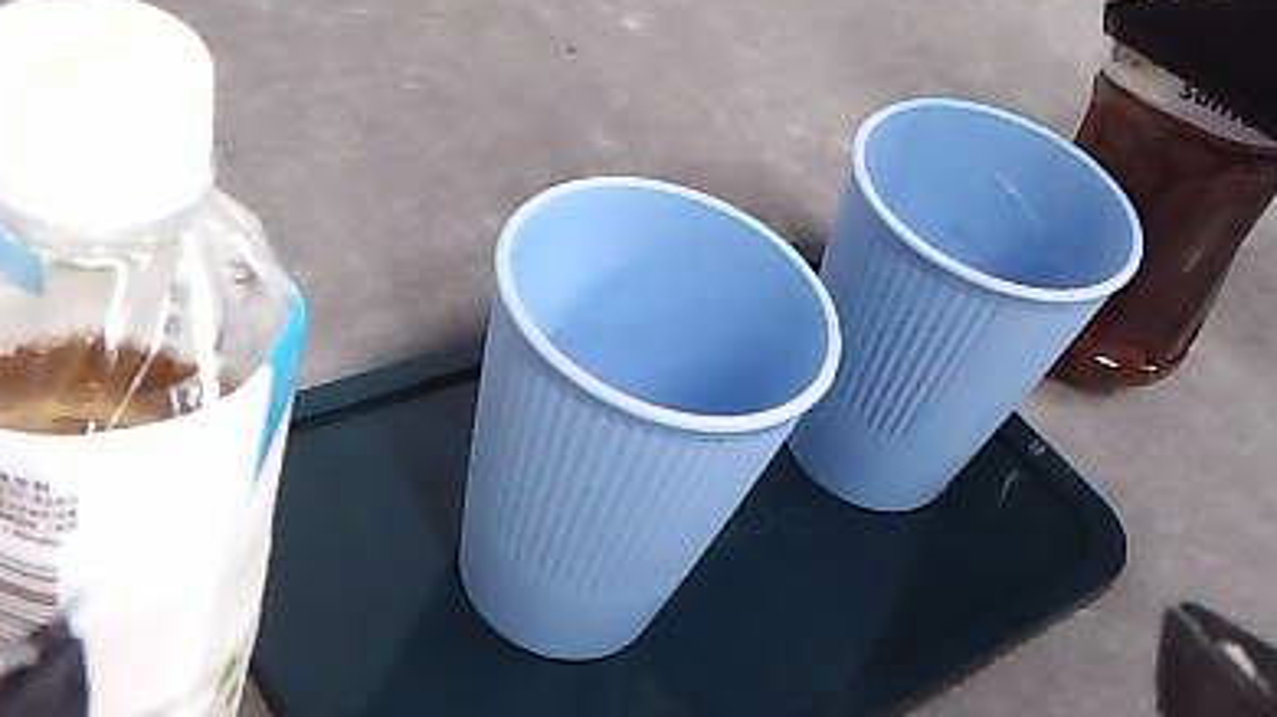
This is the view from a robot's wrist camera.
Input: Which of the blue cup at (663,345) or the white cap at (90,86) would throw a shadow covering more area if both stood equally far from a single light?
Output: The blue cup.
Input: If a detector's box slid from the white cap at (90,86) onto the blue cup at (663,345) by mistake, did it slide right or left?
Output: Right.
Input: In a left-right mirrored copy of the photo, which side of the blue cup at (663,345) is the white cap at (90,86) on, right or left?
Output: Right.
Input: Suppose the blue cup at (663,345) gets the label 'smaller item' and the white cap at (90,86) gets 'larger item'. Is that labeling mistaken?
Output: Yes.
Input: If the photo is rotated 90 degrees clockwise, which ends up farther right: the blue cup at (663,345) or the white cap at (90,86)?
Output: The white cap.
